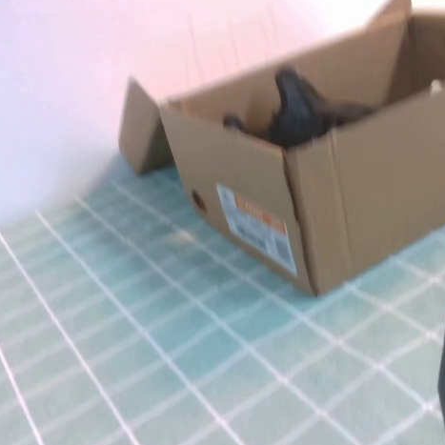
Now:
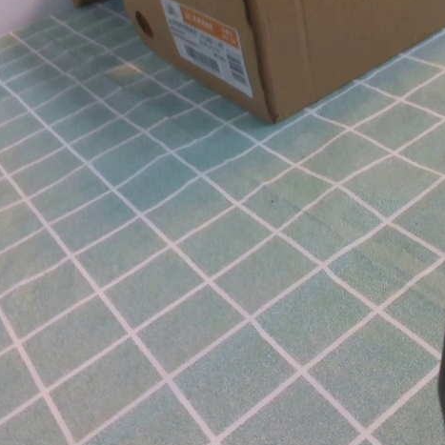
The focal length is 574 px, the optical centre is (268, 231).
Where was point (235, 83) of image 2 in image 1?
[281, 261]
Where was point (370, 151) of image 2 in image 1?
[407, 330]
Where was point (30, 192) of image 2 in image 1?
[89, 357]
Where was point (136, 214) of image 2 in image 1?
[188, 387]
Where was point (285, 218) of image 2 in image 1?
[329, 398]
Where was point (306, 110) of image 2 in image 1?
[345, 283]
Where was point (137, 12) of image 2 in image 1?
[193, 190]
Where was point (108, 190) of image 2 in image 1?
[162, 360]
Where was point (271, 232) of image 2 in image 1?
[316, 413]
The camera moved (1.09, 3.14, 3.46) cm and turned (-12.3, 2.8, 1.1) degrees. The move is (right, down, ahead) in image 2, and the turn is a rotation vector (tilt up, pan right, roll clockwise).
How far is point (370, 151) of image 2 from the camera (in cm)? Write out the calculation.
In image 1: (407, 330)
Lens distortion: small
Corrected for the turn = (407, 330) rotated by (12.3, -2.8, -1.1) degrees = (377, 203)
Shift in y = 203 - 151 = 52 px
Pixels from centre = 203 - 231 = -28 px
Depth = (focal length * move down - pixels from centre * move ahead) / shift = (574 * 3.14 - (-28) * 3.46) / 52 = (1802.36 - (-96.88)) / 52 = 1899.24 / 52 = 36.5 cm
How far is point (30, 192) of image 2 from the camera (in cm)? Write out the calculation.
In image 1: (89, 357)
Lens distortion: small
Corrected for the turn = (89, 357) rotated by (12.3, -2.8, -1.1) degrees = (64, 236)
Shift in y = 236 - 192 = 44 px
Pixels from centre = 236 - 231 = 5 px
Depth = (focal length * move down - pixels from centre * move ahead) / shift = (574 * 3.14 - 5 * 3.46) / 44 = (1802.36 - 17.3) / 44 = 1785.06 / 44 = 40.6 cm
